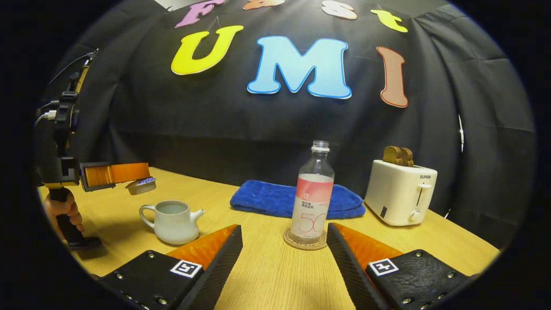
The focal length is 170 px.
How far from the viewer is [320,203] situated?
245mm

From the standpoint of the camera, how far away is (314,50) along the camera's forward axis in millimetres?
521

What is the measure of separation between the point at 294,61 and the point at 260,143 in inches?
14.64

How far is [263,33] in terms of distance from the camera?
54.1cm

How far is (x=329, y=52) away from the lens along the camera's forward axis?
1.683ft

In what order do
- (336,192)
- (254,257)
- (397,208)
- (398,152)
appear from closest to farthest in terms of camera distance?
(254,257)
(397,208)
(398,152)
(336,192)

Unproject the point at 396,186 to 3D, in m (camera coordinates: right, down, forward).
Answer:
(0.275, 0.081, 0.304)

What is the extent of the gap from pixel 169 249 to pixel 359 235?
10.70 inches

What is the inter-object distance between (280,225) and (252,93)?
0.49 m

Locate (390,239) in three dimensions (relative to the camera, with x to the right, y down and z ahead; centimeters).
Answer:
(24.1, 20.4, 24.9)

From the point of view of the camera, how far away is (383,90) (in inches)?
19.41

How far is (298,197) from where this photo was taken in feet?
0.84

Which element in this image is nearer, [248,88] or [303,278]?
[303,278]

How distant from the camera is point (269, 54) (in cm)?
54.4

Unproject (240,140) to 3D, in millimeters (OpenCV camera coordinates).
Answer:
(-125, -57, 586)

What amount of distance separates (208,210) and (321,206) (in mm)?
272

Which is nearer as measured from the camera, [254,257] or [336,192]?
[254,257]

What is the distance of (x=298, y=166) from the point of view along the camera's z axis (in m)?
0.56

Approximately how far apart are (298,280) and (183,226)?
0.618ft

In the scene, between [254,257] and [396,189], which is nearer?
[254,257]

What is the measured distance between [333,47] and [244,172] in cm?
65.7

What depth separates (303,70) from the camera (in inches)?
20.96

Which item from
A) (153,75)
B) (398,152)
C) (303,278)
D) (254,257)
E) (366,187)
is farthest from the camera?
(153,75)
